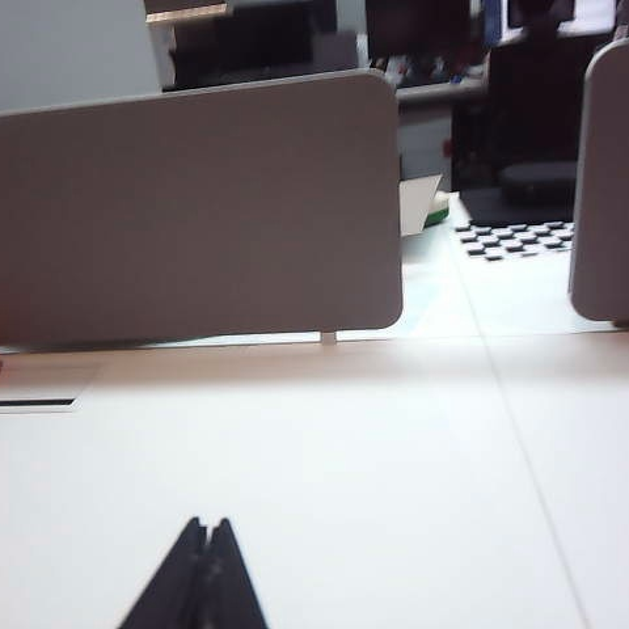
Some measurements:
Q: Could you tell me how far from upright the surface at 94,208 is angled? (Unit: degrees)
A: 4 deg
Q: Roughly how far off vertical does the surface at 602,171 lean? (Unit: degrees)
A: 4 deg
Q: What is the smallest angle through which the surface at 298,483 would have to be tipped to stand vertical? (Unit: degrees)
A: 90 deg
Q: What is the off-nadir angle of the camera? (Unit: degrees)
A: 65 deg
